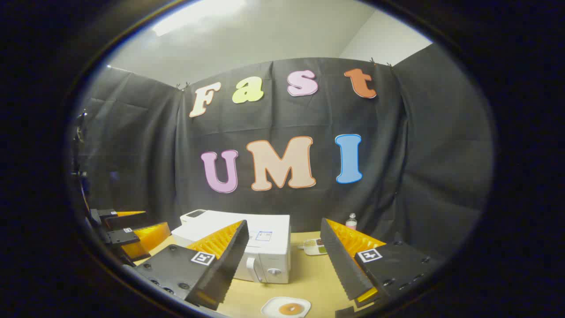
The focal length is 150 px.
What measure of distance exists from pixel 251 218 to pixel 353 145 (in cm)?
65.1

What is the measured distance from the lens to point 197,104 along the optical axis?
80.2cm

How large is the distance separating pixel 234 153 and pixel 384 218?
3.470 ft

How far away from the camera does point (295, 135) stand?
0.724m

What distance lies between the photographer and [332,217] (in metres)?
0.709

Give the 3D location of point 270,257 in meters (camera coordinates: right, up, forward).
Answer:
(-0.030, -0.286, 0.293)

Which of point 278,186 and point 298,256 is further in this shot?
point 278,186

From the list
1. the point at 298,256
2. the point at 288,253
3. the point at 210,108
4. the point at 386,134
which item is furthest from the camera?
the point at 210,108

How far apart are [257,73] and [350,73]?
2.080 ft

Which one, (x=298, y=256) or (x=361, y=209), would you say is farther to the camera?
(x=361, y=209)

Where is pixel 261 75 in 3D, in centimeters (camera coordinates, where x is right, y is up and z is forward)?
(-13.6, 65.4, 74.7)

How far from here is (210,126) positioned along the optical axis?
0.795 meters

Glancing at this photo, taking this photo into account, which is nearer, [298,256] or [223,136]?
[298,256]

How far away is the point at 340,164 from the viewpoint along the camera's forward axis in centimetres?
69.8

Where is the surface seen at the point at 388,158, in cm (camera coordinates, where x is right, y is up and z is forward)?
(61.7, 3.1, 64.3)

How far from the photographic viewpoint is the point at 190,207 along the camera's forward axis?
0.829m

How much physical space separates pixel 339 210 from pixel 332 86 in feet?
2.740

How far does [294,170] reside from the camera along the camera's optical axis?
0.729 meters

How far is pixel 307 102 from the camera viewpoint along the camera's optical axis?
0.715m

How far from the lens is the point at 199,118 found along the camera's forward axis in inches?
31.76

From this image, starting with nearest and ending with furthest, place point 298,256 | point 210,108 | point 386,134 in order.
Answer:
point 298,256
point 386,134
point 210,108

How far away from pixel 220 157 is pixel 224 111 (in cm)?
34.2

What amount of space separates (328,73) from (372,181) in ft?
2.656
